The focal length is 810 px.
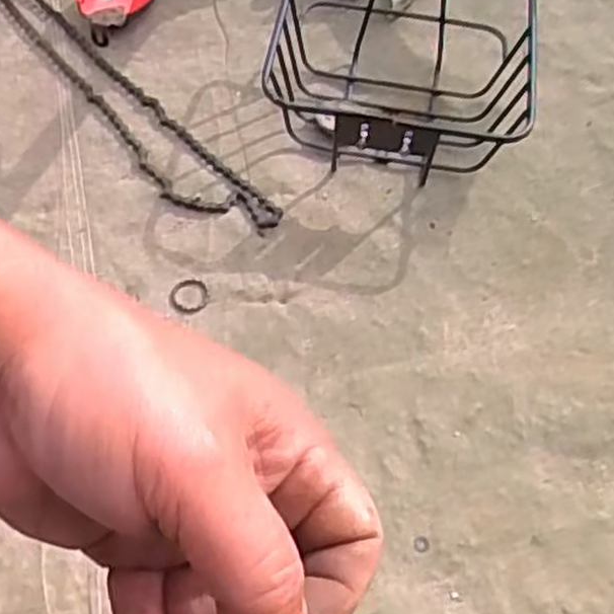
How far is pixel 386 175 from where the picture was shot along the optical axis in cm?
85.1

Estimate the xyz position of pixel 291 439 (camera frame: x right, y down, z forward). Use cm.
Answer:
(-0.4, 3.7, 22.7)

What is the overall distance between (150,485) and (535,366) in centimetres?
62.0

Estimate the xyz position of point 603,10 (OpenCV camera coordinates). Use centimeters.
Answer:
(35.7, -35.8, 98.0)

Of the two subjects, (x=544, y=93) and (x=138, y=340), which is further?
(x=544, y=93)

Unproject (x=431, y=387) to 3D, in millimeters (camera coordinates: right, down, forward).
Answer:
(113, 73, 743)

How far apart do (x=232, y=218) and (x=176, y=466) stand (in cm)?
64.1

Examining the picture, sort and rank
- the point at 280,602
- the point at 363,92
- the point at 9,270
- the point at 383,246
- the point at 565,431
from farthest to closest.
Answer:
1. the point at 363,92
2. the point at 383,246
3. the point at 565,431
4. the point at 9,270
5. the point at 280,602

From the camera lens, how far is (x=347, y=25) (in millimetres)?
922

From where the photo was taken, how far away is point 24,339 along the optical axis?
20.6 cm

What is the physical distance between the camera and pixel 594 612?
662mm

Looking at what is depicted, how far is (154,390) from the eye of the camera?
0.660 ft

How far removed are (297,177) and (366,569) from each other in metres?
0.646

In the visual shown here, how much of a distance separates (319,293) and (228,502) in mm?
598

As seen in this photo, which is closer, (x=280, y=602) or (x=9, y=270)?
(x=280, y=602)

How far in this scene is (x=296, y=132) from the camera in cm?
86.9

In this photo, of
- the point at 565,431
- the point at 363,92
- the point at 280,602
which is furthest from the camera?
the point at 363,92

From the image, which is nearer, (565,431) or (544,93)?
(565,431)

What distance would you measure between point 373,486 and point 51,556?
272mm

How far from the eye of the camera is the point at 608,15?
0.975m

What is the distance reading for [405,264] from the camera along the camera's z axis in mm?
800

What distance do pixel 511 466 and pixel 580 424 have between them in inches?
3.02

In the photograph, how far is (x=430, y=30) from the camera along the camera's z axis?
2.954 ft
